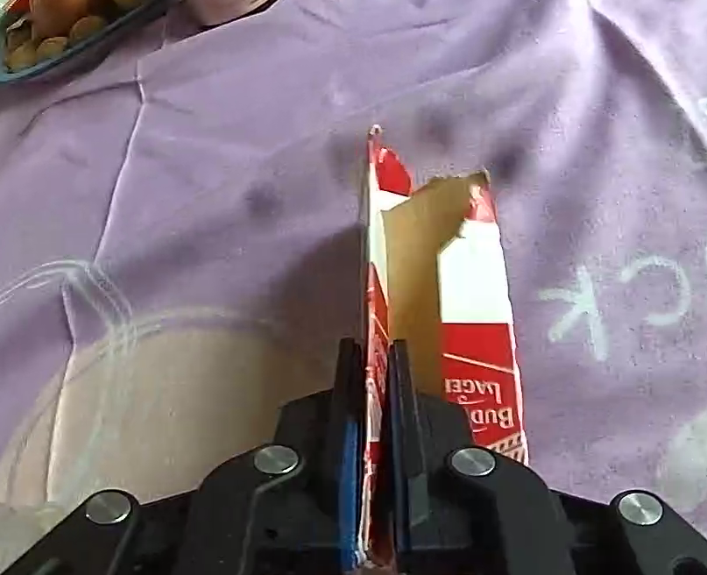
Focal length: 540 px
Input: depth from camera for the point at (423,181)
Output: Somewhere near 17.5 centimeters.
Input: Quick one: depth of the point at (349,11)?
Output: About 25.8 centimeters from the camera.
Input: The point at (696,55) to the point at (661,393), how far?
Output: It's about 13.9 centimeters.
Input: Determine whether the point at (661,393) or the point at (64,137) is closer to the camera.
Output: That's the point at (661,393).
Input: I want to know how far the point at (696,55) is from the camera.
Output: The depth is 16.6 centimeters.
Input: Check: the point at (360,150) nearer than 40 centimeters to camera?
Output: Yes.
